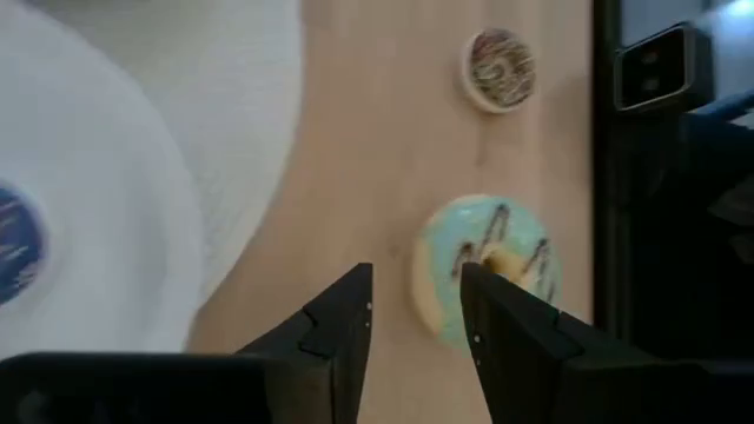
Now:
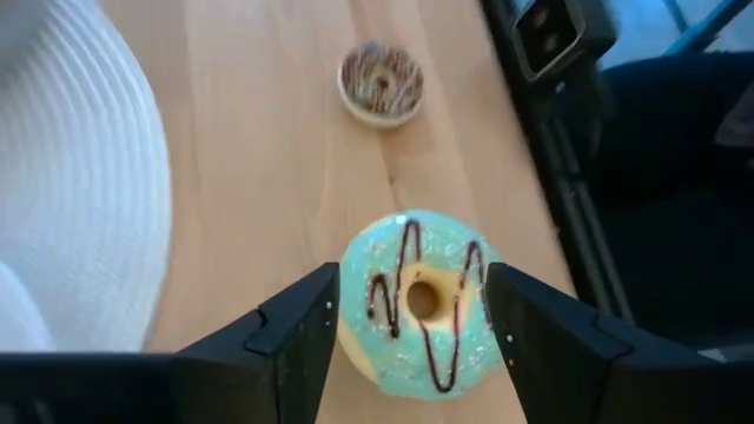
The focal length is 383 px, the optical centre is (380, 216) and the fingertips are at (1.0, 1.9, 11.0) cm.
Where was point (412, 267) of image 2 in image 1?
[491, 245]
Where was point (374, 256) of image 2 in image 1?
[467, 226]
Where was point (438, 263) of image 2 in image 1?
[513, 247]
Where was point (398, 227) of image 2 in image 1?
[491, 208]
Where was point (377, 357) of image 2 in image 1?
[447, 310]
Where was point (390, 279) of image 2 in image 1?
[475, 250]
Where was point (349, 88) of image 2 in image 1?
[474, 67]
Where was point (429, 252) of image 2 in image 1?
[509, 236]
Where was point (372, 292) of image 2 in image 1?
[458, 256]
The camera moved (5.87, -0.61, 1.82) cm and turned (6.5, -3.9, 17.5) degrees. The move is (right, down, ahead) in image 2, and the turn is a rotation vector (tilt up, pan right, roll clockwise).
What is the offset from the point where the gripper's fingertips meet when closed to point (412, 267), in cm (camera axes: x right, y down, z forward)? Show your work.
Same point in image 1: (491, 245)
Lens distortion: small
Corrected for the turn = (491, 245) rotated by (-6.5, 3.9, -17.5) degrees = (531, 250)
Disparity in x = 531 - 412 = 119 px
Pixels from centre = 531 - 380 = 151 px
Depth = (focal length * move right - pixels from centre * move ahead) / disparity = (383 * 5.87 - 151 * 1.82) / 119 = (2248.21 - 274.82) / 119 = 1973.39 / 119 = 16.6 cm
Right of the camera = (x - centre x) * depth / focal length = (412 - 380) * 16.6 / 383 = 1.4 cm
Down from the camera = (y - centre y) * depth / focal length = (267 - 216) * 16.6 / 383 = 2.2 cm
Offset = (right, down, depth) - fingertips = (1.4, 2.2, 16.6) - (1.0, 1.9, 11.0) = (0.4, 0.3, 5.6) cm
Would the fingertips close on that exact spot? no
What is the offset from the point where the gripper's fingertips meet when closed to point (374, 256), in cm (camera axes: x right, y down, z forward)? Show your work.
Same point in image 1: (467, 226)
Lens distortion: small
Corrected for the turn = (467, 226) rotated by (-6.5, 3.9, -17.5) degrees = (501, 238)
Disparity in x = 501 - 374 = 127 px
Pixels from centre = 501 - 380 = 121 px
Depth = (focal length * move right - pixels from centre * move ahead) / disparity = (383 * 5.87 - 121 * 1.82) / 127 = (2248.21 - 220.22) / 127 = 2027.99 / 127 = 16.0 cm
Right of the camera = (x - centre x) * depth / focal length = (374 - 380) * 16.0 / 383 = -0.3 cm
Down from the camera = (y - centre y) * depth / focal length = (256 - 216) * 16.0 / 383 = 1.7 cm
Offset = (right, down, depth) - fingertips = (-0.3, 1.7, 16.0) - (1.0, 1.9, 11.0) = (-1.3, -0.2, 5.0) cm
Would the fingertips close on that exact spot? no
